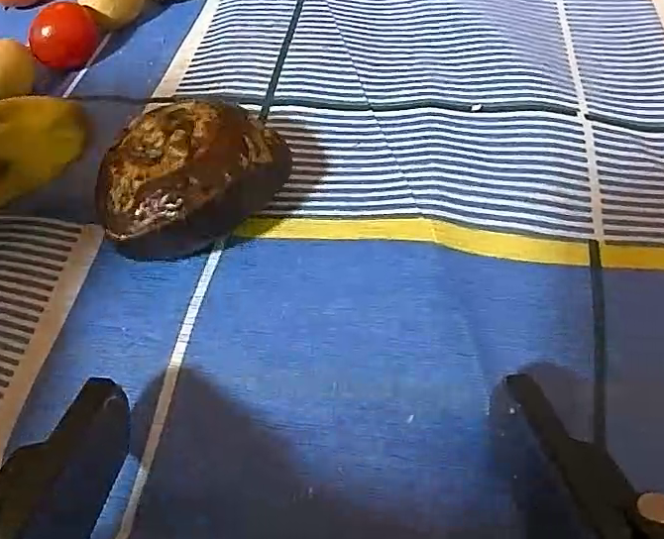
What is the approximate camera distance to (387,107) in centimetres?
17.1

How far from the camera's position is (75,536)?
0.270 feet

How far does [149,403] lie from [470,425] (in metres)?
0.068

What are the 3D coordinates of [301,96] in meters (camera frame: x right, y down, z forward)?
(-0.009, -0.052, 0.178)

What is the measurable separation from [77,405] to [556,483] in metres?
0.079

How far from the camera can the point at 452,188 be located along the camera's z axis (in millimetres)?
151

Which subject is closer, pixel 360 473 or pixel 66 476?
pixel 66 476

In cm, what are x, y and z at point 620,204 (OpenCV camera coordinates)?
(7.4, -1.5, 14.2)

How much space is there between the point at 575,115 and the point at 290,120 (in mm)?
83

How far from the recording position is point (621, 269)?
0.434 feet

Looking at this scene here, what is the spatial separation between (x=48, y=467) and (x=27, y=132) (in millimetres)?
92

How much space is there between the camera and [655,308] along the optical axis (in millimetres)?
125

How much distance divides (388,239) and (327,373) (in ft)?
0.121

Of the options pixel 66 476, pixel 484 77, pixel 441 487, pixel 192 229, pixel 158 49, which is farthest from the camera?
pixel 158 49

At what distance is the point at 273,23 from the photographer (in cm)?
19.9

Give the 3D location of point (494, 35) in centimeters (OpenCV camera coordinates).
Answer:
(5.4, -7.5, 18.3)

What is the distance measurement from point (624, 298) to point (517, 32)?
10.1cm

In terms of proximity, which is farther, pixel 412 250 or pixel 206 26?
pixel 206 26

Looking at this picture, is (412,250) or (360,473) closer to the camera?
(360,473)

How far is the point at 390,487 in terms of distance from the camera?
4.41 inches

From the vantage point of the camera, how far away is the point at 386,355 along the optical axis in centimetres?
12.9

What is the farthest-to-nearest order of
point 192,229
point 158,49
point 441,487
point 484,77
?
point 158,49, point 484,77, point 192,229, point 441,487

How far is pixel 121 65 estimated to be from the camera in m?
0.200
